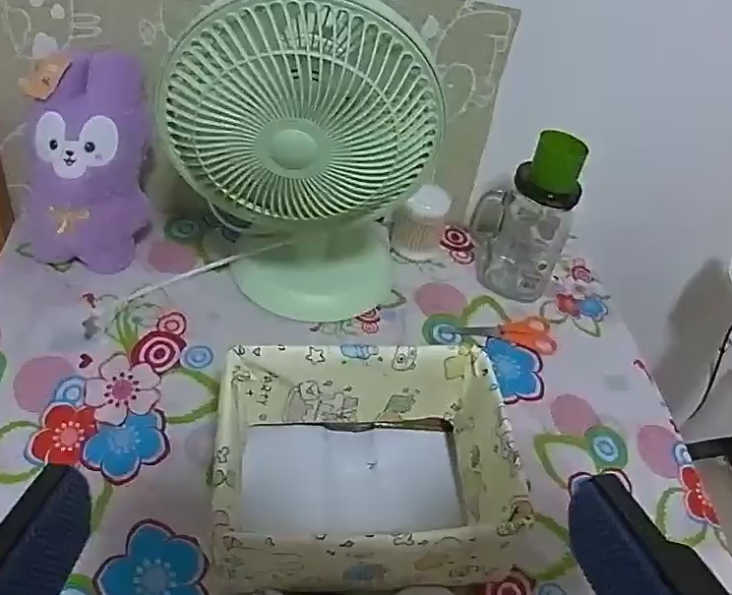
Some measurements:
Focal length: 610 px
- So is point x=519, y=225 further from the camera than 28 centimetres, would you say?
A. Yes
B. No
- A
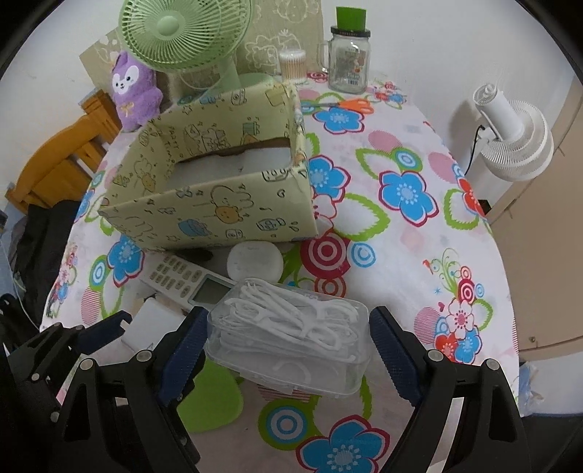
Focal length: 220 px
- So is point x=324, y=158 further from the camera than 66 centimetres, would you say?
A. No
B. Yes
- A
